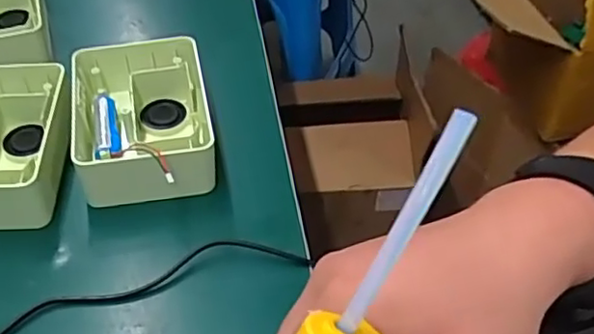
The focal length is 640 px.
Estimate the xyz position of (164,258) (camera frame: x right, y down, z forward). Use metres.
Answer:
(-0.095, 0.065, 0.446)

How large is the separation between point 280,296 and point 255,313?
0.068 feet

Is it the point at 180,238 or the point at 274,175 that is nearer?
the point at 180,238

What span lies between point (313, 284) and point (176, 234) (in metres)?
0.19

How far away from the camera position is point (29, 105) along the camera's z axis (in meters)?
0.52

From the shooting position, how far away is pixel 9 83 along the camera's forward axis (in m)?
0.54

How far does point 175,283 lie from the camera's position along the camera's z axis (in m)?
0.44

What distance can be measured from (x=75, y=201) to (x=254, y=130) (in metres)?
0.69

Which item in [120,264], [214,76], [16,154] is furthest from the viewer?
[214,76]

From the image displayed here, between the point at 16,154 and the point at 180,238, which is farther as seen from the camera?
the point at 16,154

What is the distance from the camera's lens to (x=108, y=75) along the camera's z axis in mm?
555

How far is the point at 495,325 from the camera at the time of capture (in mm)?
280

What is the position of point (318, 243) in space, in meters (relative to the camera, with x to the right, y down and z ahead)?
(0.036, 0.143, 1.199)

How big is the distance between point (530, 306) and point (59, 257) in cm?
30.8

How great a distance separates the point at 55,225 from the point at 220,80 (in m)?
0.66

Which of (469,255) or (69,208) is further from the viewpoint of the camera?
(69,208)

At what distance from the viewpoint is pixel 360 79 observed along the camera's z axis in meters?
1.37

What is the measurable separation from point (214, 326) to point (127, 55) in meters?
0.26

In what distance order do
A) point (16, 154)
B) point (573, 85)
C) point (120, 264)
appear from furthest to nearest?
point (573, 85) → point (16, 154) → point (120, 264)

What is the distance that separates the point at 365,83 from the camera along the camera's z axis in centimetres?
134.3

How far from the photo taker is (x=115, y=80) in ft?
1.84

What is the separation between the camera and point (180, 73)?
544mm

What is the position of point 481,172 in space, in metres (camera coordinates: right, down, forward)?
(0.311, 0.014, 1.176)
